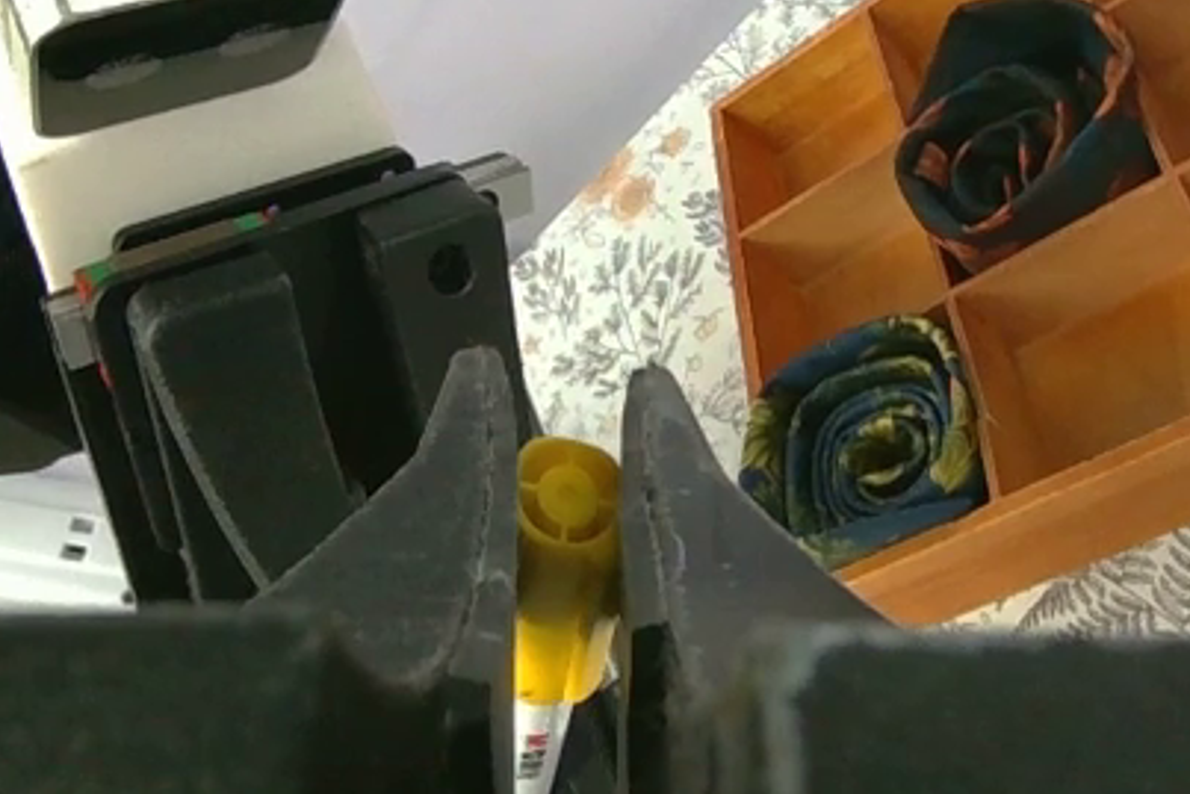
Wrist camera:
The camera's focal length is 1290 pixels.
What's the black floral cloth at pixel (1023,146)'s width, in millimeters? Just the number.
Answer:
89
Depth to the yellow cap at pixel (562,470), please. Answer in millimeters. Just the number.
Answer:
118
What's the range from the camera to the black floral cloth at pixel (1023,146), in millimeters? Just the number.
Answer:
456
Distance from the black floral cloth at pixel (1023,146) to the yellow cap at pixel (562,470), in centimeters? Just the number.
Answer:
37.7
